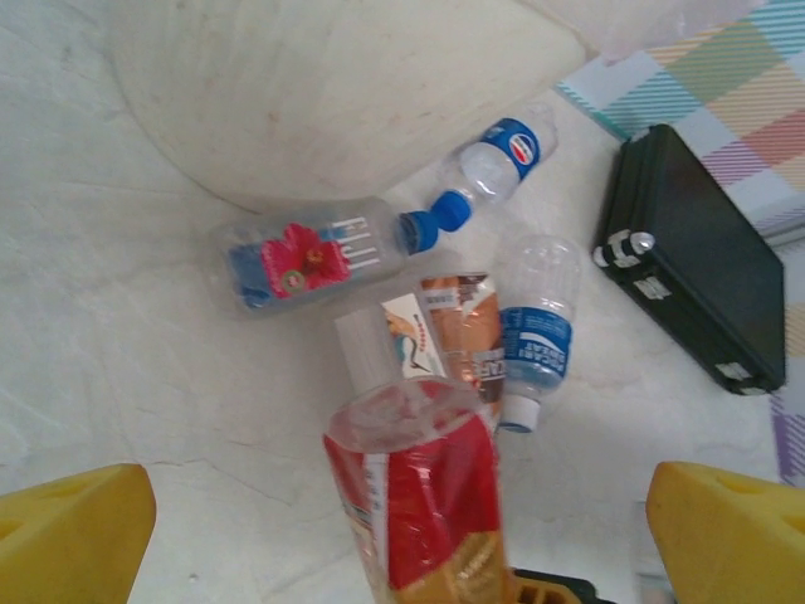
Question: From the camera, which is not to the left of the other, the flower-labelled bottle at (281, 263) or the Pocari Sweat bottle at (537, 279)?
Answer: the Pocari Sweat bottle

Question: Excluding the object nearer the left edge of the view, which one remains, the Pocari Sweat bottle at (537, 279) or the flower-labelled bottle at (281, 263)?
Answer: the Pocari Sweat bottle

